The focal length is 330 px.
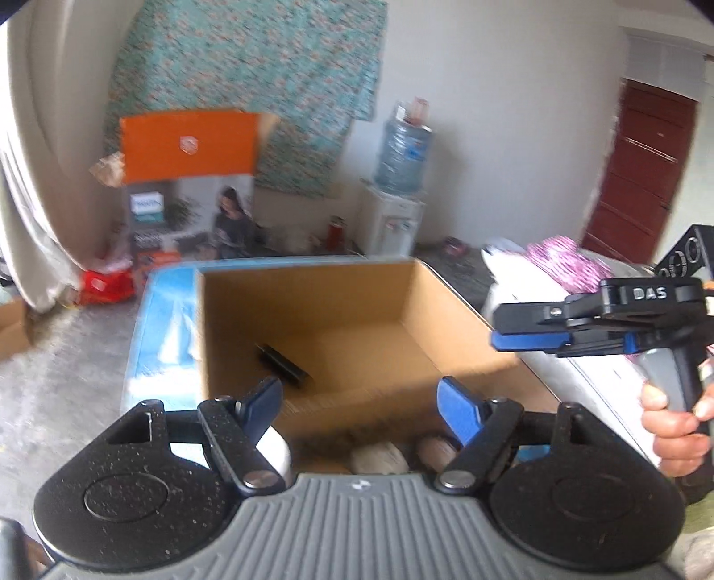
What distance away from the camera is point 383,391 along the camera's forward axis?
261 millimetres

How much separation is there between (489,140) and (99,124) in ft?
7.281

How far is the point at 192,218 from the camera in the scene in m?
0.986

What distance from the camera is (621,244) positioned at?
87.79 inches

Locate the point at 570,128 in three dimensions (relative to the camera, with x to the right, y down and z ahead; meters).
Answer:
(1.657, -1.375, 1.946)

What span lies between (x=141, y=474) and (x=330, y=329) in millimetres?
444

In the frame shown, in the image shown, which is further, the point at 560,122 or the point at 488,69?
the point at 560,122

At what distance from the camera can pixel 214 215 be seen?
101.7 cm

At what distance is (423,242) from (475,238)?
42.4 centimetres

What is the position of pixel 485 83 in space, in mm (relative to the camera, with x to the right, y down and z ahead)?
(777, -1359, 1614)

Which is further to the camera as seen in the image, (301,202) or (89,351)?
(301,202)

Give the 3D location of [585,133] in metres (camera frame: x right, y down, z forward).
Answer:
(1.870, -1.410, 2.006)

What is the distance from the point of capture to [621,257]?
2.240m

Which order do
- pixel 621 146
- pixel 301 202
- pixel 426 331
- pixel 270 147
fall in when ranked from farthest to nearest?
1. pixel 621 146
2. pixel 301 202
3. pixel 270 147
4. pixel 426 331

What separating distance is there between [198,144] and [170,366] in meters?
0.779

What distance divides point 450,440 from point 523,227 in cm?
241.3

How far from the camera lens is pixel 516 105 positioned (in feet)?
5.706

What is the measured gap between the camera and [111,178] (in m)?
0.780

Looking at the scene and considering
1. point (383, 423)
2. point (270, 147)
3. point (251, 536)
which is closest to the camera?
point (251, 536)

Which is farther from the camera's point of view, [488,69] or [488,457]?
[488,69]

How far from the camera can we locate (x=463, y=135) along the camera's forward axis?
178.5 centimetres

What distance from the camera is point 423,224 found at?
80.92 inches

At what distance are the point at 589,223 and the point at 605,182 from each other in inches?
17.22
